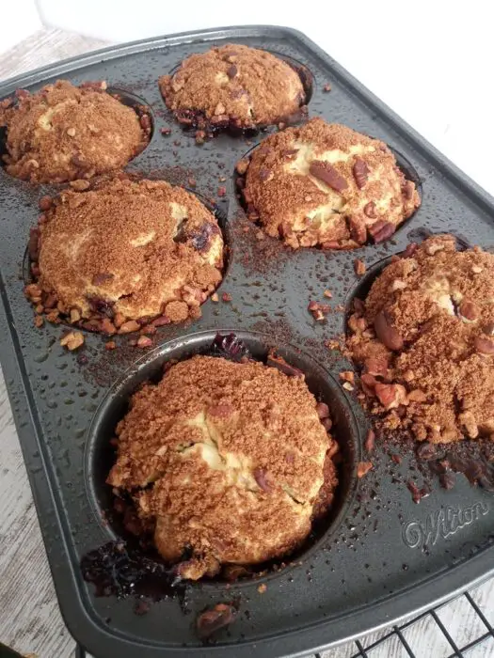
Q: Can you tell whether the jumbo muffin at (226, 462) is broader than 7 in?
A: Nope
Q: How wide does the hand have to open to take the muffin pan cavity at (260, 353) in inches?
A: 4 in
Q: Where along the depth axis is the jumbo muffin at (226, 462), counting from the camera in inches?
A: 11 in
